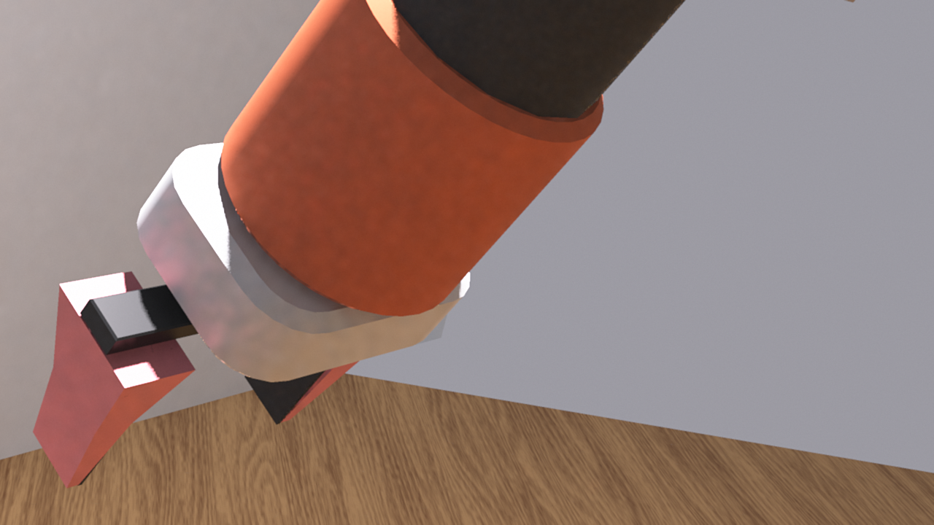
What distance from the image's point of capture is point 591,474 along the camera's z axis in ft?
13.26

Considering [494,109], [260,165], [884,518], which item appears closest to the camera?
[494,109]

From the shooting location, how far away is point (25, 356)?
127.44 inches

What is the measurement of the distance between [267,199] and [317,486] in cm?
326.0

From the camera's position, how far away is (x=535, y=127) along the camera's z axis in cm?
32.0

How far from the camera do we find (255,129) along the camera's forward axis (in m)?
0.34

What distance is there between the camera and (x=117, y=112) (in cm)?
322.7

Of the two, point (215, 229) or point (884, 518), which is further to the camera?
point (884, 518)

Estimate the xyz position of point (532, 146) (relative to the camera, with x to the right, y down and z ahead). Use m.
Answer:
(0.013, -0.024, 0.323)

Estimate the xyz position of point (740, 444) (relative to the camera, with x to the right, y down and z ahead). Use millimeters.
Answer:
(800, 531, 4574)

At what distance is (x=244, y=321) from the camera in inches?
13.50

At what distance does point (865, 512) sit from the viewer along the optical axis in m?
4.27

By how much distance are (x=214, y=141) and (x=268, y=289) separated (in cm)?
325.4

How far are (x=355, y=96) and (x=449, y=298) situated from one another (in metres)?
0.08

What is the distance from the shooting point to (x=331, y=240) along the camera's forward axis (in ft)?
1.10

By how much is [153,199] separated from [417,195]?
0.226 feet

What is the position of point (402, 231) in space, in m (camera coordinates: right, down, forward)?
(-0.014, -0.007, 0.334)

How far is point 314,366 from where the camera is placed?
0.36m

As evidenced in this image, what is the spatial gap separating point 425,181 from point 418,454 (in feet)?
11.78

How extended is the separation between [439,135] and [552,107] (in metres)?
0.02

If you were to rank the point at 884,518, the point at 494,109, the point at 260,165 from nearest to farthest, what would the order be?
the point at 494,109 → the point at 260,165 → the point at 884,518

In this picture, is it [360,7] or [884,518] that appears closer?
[360,7]
